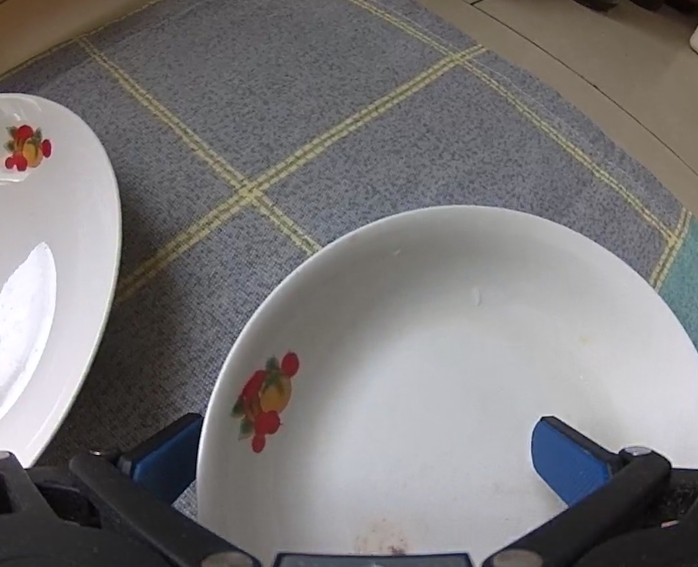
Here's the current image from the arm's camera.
(1) Give the depth of the grey woven cloth near column 311, row 78 relative to the camera. Answer in inches. Number only.
Solution: 9
(2) How much distance separates the camera from the surface at column 185, row 476, in inches? Number only.
Solution: 5
(3) Report the depth value at the red fruit decal near column 265, row 400. Answer in inches. Number only.
Solution: 5
(4) Distance from the surface at column 158, row 185 to the grey woven cloth near column 311, row 78, in inches? Number only.
Solution: 4
(5) Based on this photo, what's the distance between the surface at column 185, row 476 and the surface at column 109, row 234, in inches? Number only.
Solution: 3
